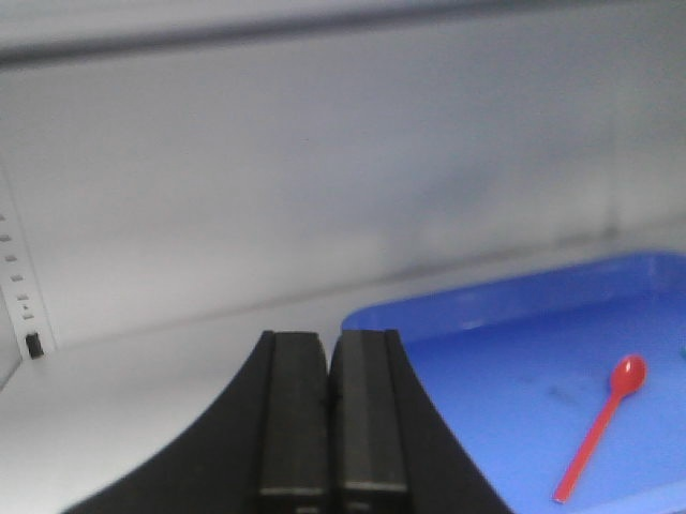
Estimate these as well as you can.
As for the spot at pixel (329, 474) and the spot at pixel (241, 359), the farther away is the spot at pixel (241, 359).
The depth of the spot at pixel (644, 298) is 47.5 cm.
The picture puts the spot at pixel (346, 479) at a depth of 7.2 cm.
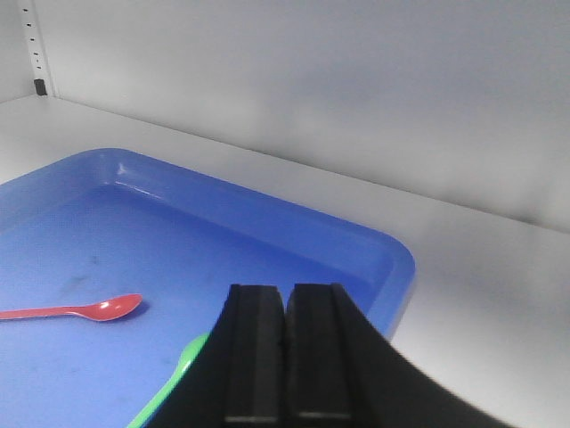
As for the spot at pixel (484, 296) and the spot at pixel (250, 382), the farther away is the spot at pixel (484, 296).
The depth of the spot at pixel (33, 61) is 64.8 cm.
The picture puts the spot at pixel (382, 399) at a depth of 7.2 cm.
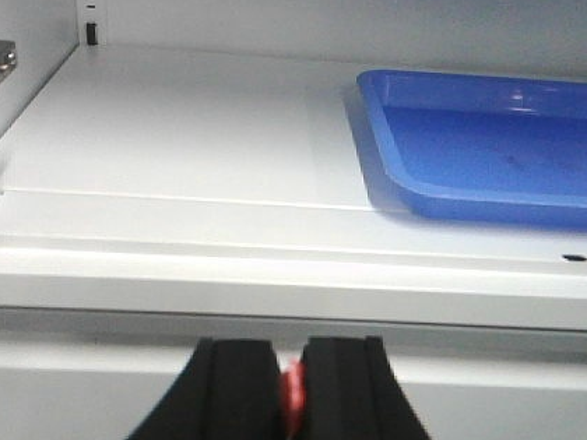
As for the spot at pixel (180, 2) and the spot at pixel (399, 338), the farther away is the spot at pixel (180, 2).
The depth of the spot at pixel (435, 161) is 55.3 cm.
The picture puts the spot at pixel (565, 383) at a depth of 44.3 cm.
